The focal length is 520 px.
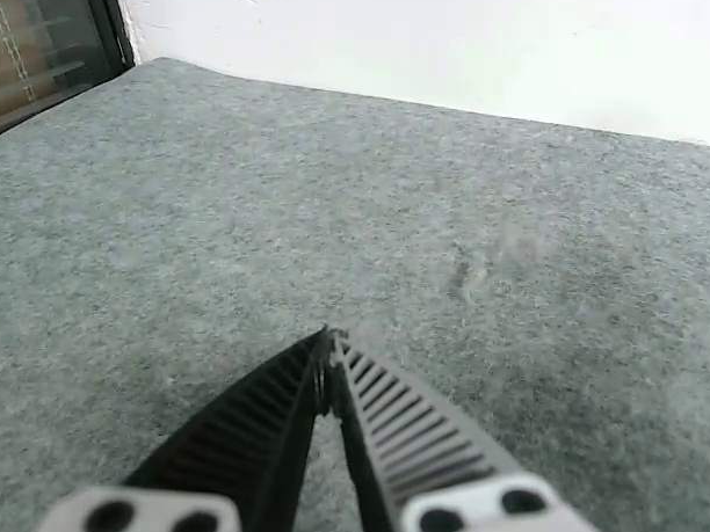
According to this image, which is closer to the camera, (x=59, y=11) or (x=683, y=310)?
(x=683, y=310)

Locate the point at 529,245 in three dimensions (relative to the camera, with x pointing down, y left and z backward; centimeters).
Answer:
(-1.2, -10.3, -30.8)

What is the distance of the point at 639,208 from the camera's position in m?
0.33

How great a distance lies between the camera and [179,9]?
0.50m

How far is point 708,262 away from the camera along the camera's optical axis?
0.29 metres

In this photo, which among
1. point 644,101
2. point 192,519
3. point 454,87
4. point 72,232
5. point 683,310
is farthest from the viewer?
point 454,87

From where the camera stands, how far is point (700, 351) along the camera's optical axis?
246 millimetres

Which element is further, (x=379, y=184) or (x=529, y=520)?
(x=379, y=184)

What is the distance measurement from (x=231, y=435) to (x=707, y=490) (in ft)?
0.63

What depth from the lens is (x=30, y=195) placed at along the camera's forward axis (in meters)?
0.36

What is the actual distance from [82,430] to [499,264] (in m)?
0.22

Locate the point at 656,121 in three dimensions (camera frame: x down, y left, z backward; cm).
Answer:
(-11.0, -22.8, -39.7)

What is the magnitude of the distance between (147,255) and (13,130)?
23.1 centimetres

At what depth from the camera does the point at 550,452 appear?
20.9 centimetres

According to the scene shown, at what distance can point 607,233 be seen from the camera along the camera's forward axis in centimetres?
31.5

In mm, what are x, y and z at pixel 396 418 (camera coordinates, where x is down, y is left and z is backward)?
(29, -8, -100)

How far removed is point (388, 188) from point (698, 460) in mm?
229

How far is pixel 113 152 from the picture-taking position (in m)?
0.40

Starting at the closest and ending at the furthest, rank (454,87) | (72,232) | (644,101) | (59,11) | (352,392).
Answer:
(352,392)
(72,232)
(644,101)
(454,87)
(59,11)

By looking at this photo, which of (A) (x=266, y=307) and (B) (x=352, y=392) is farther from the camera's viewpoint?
(A) (x=266, y=307)

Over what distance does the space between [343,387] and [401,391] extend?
0.043 feet

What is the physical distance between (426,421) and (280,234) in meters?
0.24

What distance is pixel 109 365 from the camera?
0.25 meters
